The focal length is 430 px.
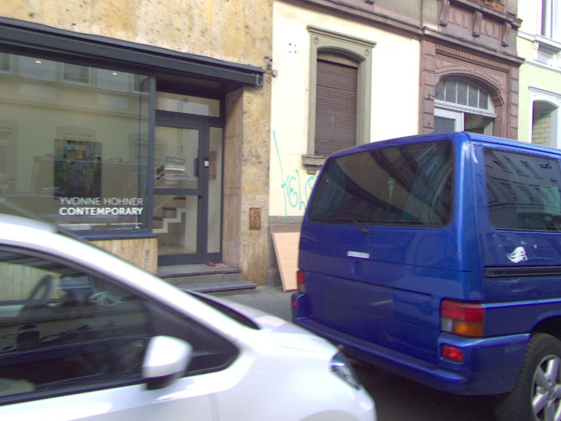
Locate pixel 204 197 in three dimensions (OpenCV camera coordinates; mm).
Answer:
(-1196, -204, 6657)

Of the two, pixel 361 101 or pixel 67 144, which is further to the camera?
pixel 67 144

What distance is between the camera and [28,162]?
29.9 feet

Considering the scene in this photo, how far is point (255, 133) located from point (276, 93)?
0.72 metres

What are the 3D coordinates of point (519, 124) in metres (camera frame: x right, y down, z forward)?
(5.57, -1.94, 10.46)

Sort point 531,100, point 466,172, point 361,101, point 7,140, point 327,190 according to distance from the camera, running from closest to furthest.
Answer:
point 466,172, point 327,190, point 361,101, point 7,140, point 531,100

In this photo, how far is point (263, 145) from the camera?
21.3ft

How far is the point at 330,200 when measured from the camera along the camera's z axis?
11.4 feet

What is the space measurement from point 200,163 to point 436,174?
14.4 feet

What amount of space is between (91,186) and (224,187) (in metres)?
4.90

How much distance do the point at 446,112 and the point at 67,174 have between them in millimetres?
8458

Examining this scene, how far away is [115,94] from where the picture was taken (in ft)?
33.3

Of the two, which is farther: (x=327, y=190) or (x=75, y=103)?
(x=75, y=103)

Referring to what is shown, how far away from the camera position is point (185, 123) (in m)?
6.34

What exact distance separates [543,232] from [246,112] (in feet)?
13.9

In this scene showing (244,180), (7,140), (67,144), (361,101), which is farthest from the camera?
(67,144)

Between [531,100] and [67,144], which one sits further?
[531,100]

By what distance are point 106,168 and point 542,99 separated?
425 inches

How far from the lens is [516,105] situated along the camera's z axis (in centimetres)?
1038

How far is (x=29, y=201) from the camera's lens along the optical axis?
9.21 m

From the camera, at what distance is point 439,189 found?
2.68 meters

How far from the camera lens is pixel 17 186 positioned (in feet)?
29.6

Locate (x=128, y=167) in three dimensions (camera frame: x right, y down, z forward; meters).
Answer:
(-3.78, -1.01, 10.36)
